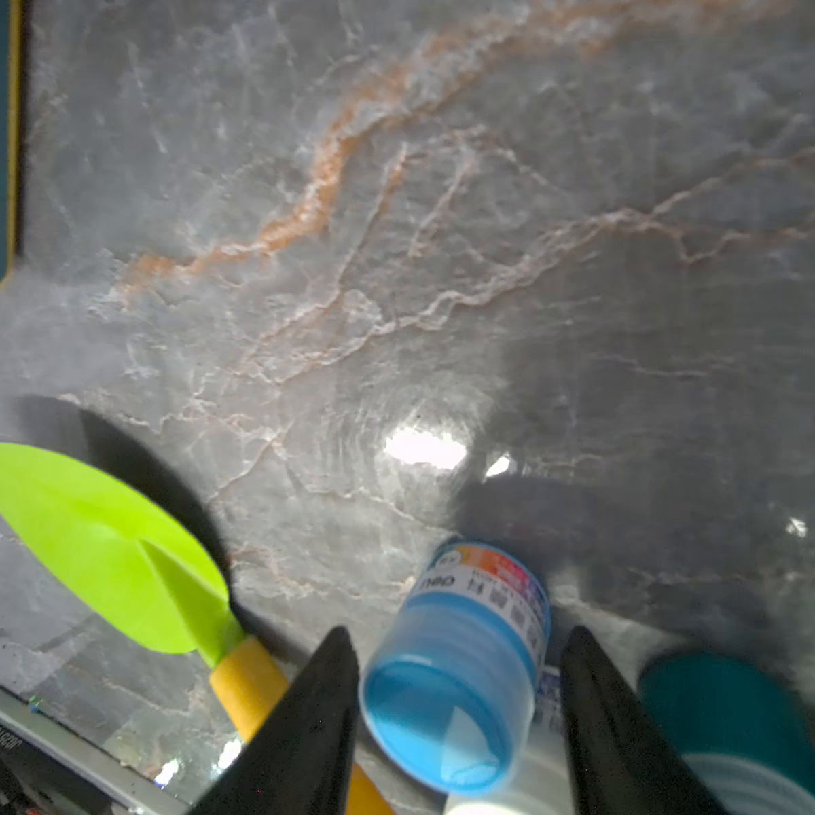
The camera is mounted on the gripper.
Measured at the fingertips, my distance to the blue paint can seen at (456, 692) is 0.5 inches.
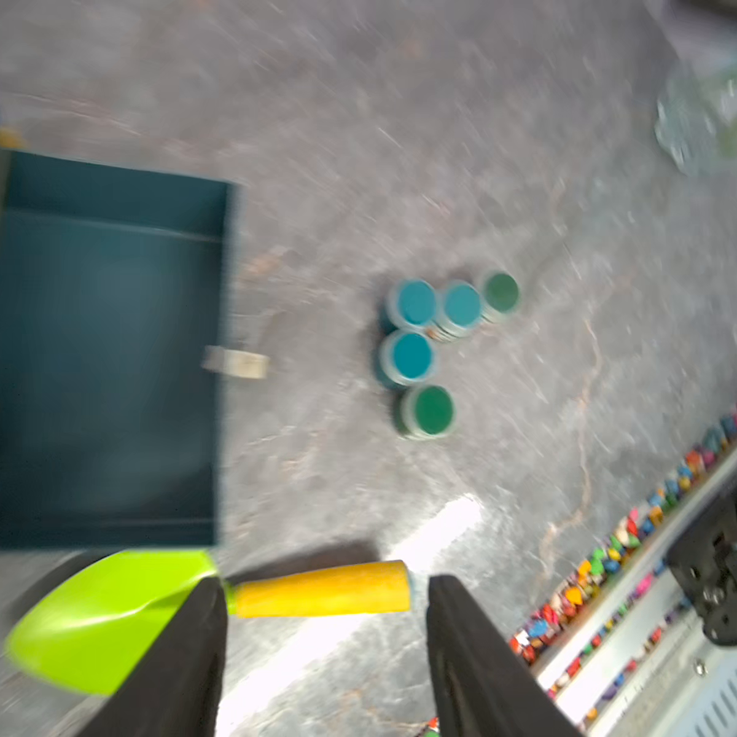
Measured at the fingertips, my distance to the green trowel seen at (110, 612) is 7.5 inches.
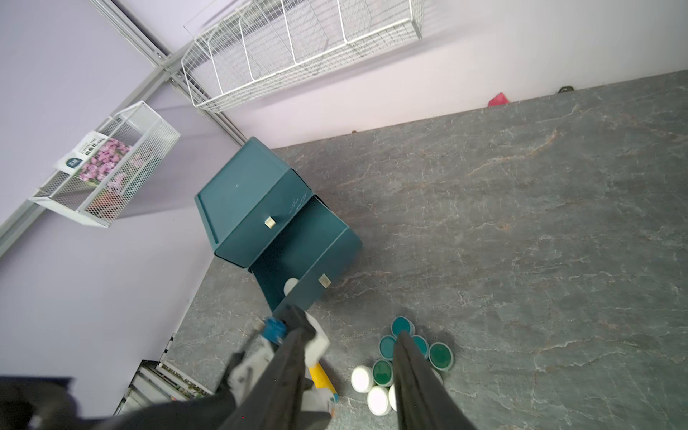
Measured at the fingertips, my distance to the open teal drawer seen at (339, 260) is 12.6 inches.
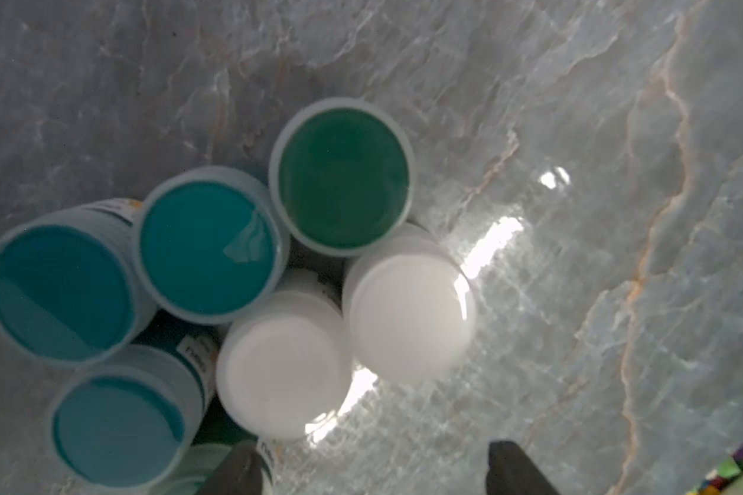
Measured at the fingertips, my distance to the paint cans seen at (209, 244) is 2.4 inches.
